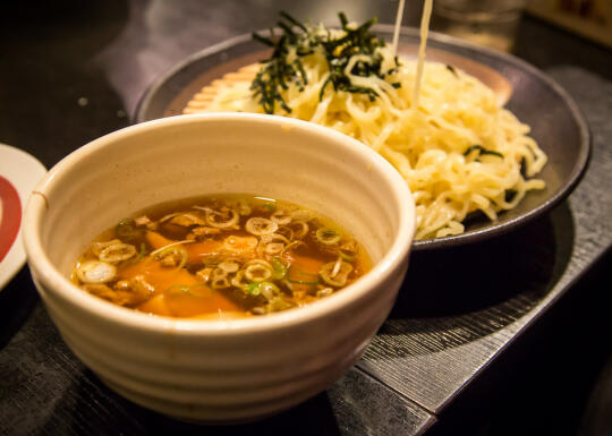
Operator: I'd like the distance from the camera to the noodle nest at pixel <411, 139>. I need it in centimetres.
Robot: Roughly 48.8 centimetres
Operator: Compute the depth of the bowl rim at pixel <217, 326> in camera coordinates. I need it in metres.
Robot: Roughly 0.271 metres
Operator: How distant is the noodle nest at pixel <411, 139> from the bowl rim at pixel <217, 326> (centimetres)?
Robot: Roughly 24.6 centimetres
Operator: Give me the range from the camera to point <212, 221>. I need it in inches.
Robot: Roughly 14.3 inches
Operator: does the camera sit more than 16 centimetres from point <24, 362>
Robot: Yes
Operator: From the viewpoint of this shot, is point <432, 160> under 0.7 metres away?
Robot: Yes
